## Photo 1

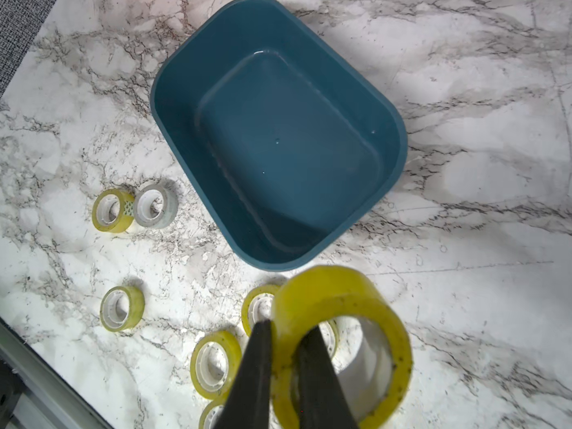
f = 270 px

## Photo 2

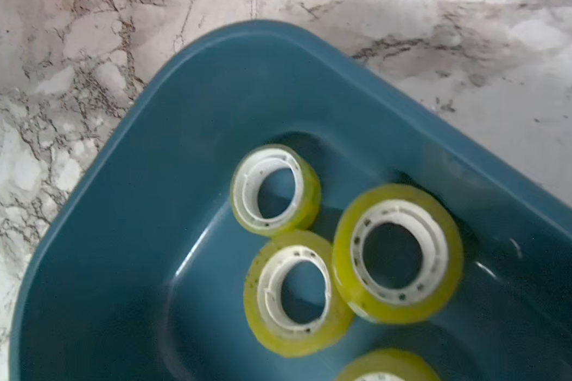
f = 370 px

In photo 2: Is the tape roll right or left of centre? Right.
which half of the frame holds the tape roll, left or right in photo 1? Left.
